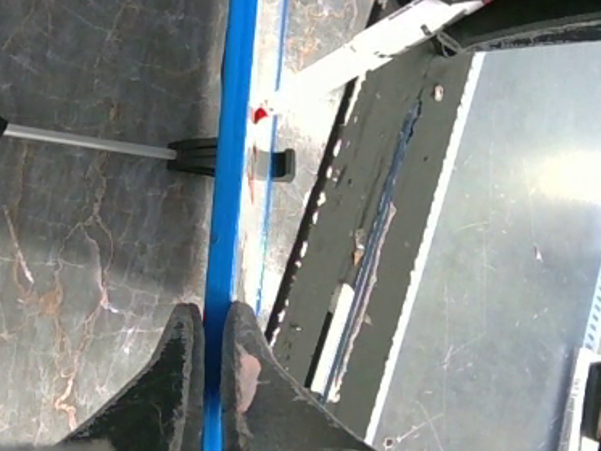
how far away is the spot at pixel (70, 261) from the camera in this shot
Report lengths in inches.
About 11.5 inches.
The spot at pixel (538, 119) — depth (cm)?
About 63.9 centimetres.
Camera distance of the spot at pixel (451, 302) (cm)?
About 54.3 centimetres.
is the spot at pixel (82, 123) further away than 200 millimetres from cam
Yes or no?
Yes.
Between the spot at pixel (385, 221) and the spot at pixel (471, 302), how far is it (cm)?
About 14.1 centimetres.
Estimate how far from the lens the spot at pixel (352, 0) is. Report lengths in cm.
About 43.0 centimetres.
